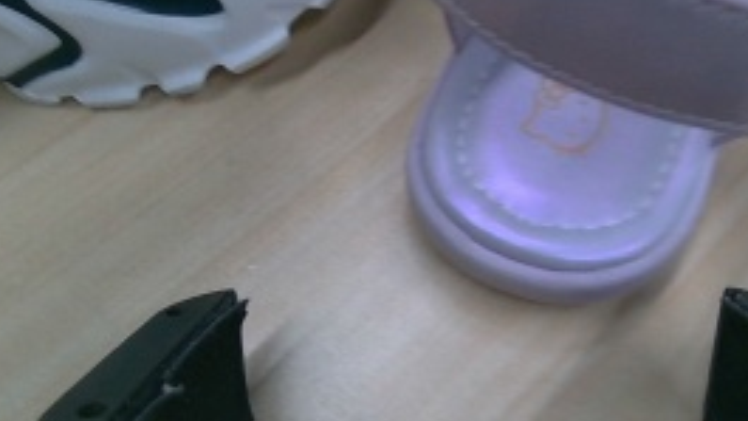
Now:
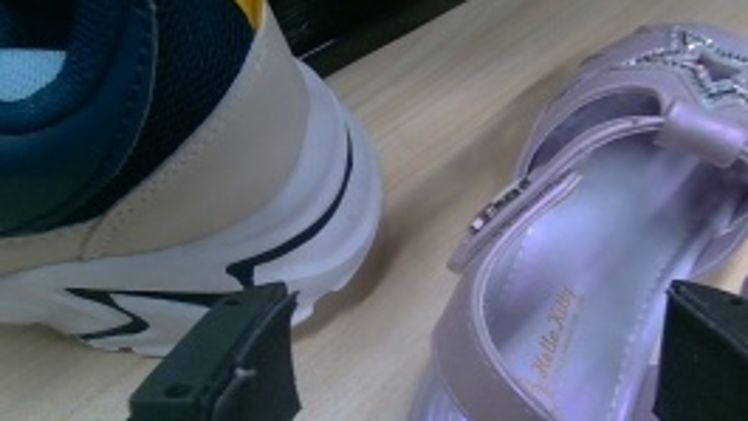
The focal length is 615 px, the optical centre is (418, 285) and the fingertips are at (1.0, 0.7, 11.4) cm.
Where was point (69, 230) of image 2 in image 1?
out of view
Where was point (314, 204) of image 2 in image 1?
out of view
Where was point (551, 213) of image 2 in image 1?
out of view
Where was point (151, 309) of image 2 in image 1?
[76, 16]
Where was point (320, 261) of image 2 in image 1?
out of view
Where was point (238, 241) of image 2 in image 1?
out of view
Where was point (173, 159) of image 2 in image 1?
out of view
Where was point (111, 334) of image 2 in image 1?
[43, 72]
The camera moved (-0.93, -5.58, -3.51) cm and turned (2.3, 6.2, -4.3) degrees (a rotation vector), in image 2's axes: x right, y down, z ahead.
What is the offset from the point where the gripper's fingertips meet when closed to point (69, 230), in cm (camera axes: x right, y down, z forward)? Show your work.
Same point in image 1: out of view, so can't triangulate
Depth ≈ 11.5 cm
Right of the camera = (x − centre x) × depth ÷ focal length = (69 − 418) × 11.5 ÷ 615 = -6.5 cm
Down from the camera = (y − centre y) × depth ÷ focal length = (230 − 285) × 11.5 ÷ 615 = -1.0 cm
From the fingertips = (right, down, depth) − fingertips = (-6.5, -1.0, 11.5) − (1.0, 0.7, 11.4) = (-7.5, -1.7, 0.1) cm
Between the fingers? no
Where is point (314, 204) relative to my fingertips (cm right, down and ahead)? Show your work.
Same point in image 1: out of view, so can't triangulate
Depth ≈ 14.3 cm
Right of the camera = (x − centre x) × depth ÷ focal length = (314 − 418) × 14.3 ÷ 615 = -2.4 cm
Down from the camera = (y − centre y) × depth ÷ focal length = (204 − 285) × 14.3 ÷ 615 = -1.9 cm
From the fingertips = (right, down, depth) − fingertips = (-2.4, -1.9, 14.3) − (1.0, 0.7, 11.4) = (-3.4, -2.6, 2.9) cm
Between the fingers? no
